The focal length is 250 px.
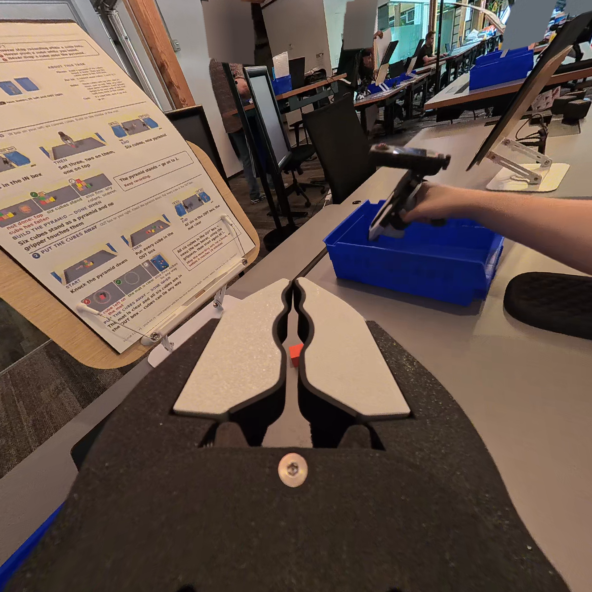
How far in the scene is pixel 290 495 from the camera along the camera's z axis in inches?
1.81

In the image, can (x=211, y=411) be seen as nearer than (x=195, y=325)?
Yes

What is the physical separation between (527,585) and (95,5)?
16.988 ft

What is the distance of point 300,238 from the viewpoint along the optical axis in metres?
0.783

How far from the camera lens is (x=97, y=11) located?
3.052 metres

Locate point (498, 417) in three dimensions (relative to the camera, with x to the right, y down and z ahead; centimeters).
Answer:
(24.1, 14.4, 29.6)

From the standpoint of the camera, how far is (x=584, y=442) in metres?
0.261

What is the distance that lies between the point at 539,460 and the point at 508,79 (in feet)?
6.552

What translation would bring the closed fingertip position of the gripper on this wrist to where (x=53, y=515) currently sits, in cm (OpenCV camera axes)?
(-23.1, 21.8, 9.3)

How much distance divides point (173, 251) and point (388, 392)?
0.396 metres

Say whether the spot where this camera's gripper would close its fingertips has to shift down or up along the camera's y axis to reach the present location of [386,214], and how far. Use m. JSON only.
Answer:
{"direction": "up", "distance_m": 0.146}

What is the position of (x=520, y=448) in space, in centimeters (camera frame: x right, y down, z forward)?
(24.4, 16.5, 26.9)

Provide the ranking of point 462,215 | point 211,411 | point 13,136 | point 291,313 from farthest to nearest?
point 291,313, point 462,215, point 13,136, point 211,411

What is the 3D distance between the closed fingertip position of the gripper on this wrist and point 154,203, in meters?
0.340

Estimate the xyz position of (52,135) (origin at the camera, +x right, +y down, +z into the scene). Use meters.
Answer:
(-0.307, -0.203, 0.313)

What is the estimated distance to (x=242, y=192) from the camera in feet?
13.835

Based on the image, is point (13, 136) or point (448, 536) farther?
point (13, 136)

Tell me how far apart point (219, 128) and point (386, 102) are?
288.2cm

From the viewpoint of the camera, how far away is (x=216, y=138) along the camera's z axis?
4535 mm

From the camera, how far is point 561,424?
0.907 feet

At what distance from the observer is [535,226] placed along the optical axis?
33.3cm

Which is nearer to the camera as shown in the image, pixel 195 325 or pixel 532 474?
pixel 532 474

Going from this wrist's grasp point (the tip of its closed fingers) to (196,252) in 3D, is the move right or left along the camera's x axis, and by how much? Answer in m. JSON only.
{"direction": "left", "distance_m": 0.163}

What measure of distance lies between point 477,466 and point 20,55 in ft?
1.949

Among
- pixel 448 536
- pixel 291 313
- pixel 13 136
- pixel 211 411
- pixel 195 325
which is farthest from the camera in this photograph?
pixel 195 325

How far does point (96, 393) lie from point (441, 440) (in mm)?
1962

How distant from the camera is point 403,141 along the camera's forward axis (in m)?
3.977
